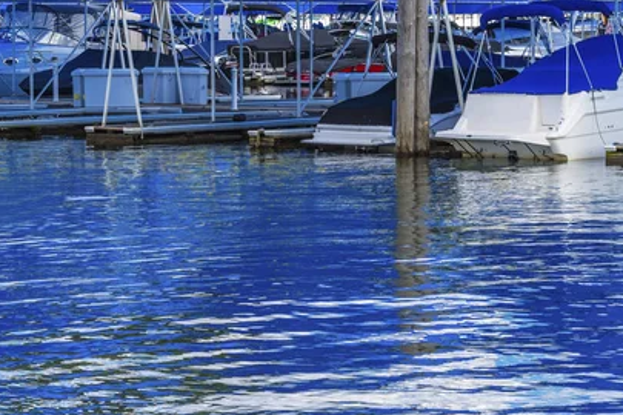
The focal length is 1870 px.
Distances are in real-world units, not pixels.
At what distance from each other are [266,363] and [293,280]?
401 cm

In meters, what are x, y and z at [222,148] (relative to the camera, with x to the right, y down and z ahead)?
(-1.65, -1.09, 34.53)

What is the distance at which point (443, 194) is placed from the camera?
24.7 meters

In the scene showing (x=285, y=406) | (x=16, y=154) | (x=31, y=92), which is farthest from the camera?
(x=31, y=92)

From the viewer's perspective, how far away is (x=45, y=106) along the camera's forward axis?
4444cm

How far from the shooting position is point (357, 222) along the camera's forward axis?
70.3ft

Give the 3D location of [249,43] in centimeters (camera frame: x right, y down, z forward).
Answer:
(-186, -496, 5659)

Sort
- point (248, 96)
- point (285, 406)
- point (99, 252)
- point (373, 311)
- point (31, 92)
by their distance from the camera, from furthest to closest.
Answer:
point (248, 96), point (31, 92), point (99, 252), point (373, 311), point (285, 406)

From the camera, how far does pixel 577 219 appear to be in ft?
70.0

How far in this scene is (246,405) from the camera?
37.7ft

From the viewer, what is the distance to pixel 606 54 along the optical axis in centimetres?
3032

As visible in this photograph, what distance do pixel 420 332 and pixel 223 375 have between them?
81.5 inches

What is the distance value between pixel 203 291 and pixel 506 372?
4.42 metres

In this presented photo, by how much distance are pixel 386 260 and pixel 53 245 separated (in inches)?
149

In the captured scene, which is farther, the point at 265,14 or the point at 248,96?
the point at 265,14

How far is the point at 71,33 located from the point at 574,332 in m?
41.2

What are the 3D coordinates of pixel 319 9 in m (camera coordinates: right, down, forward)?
(0.24, -6.23, 58.82)

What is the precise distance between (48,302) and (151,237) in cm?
453

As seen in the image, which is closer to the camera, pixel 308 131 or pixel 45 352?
pixel 45 352

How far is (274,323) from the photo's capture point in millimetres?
14384

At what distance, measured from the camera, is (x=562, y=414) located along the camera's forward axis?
36.4 feet

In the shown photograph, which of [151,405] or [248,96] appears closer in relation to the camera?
[151,405]

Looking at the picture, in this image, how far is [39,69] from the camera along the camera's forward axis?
50.5 meters
